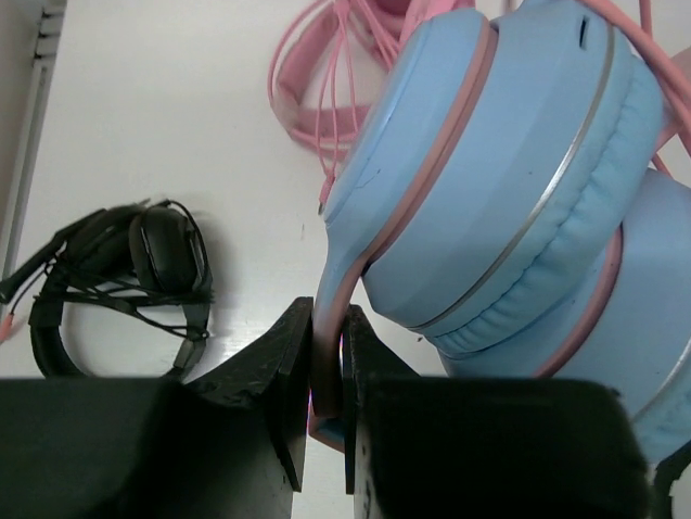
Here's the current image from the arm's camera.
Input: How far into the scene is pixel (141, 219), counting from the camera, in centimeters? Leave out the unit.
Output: 36.1
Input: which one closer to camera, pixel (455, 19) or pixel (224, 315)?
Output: pixel (455, 19)
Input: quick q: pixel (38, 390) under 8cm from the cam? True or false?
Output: true
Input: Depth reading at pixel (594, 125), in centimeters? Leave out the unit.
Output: 8.0
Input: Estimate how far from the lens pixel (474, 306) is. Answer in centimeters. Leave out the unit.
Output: 9.5
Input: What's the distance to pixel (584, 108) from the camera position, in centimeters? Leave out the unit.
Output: 7.9
